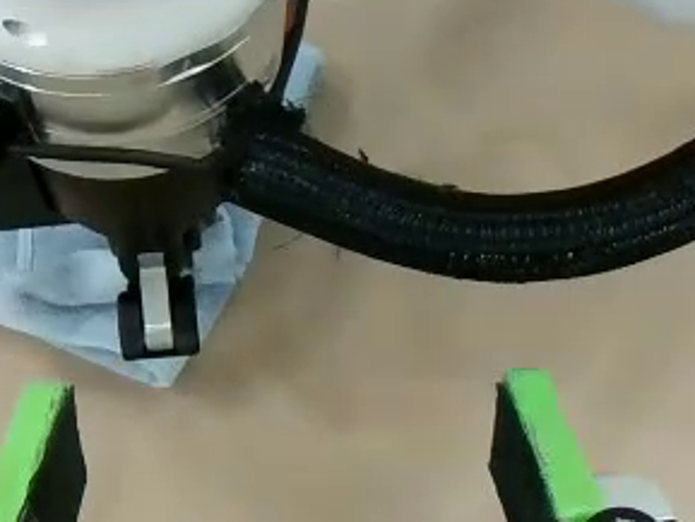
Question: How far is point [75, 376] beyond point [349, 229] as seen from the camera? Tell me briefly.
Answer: Depth difference is 20.5cm.

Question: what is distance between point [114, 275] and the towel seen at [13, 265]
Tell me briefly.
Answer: About 5.3cm apart.

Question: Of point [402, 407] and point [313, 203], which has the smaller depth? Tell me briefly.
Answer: Point [313, 203] is closer.

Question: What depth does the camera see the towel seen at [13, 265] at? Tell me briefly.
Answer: Its depth is about 41.2cm.

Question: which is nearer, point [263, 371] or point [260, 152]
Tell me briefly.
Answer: The nearer one is point [260, 152].

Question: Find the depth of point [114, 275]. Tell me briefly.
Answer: The depth is 41.1cm.

